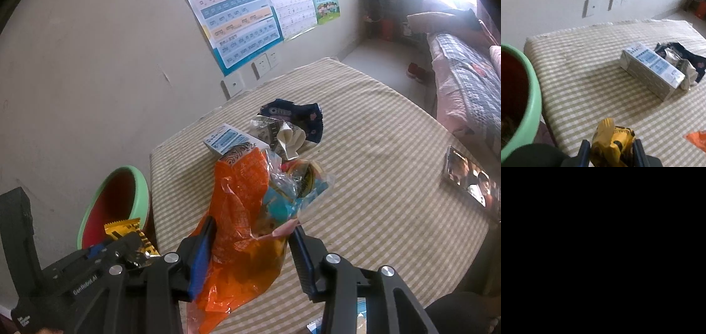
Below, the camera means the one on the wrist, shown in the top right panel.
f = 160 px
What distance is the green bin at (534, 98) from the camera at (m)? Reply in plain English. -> The camera sees the green bin at (534, 98) at a depth of 0.199 m.
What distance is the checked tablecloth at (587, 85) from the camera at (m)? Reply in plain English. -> The camera sees the checked tablecloth at (587, 85) at a depth of 0.265 m.
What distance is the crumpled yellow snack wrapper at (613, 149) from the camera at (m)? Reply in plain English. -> The camera sees the crumpled yellow snack wrapper at (613, 149) at a depth of 0.095 m.
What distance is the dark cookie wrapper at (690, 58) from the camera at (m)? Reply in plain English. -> The camera sees the dark cookie wrapper at (690, 58) at a depth of 0.324 m.
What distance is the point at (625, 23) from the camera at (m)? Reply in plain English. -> The camera sees the point at (625, 23) at a depth of 0.410 m.
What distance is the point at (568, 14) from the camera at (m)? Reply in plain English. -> The camera sees the point at (568, 14) at a depth of 0.608 m.
